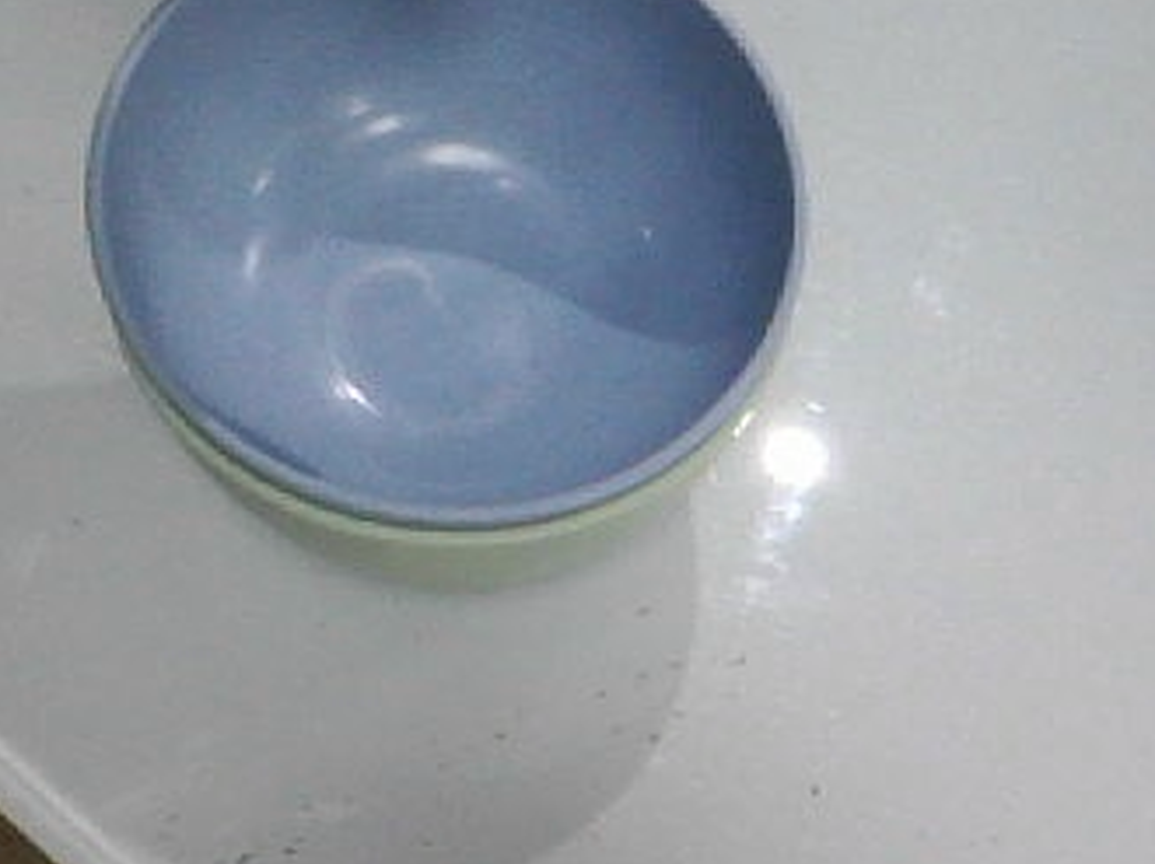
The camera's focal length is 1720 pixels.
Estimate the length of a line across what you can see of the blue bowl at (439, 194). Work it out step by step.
True size ≈ 13.3 cm
Edge pixels: (89, 211), (792, 211)
Size in pixels = 792 - 89 = 703 px
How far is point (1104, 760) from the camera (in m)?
0.364
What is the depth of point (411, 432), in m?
0.371
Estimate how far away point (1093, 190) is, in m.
0.434
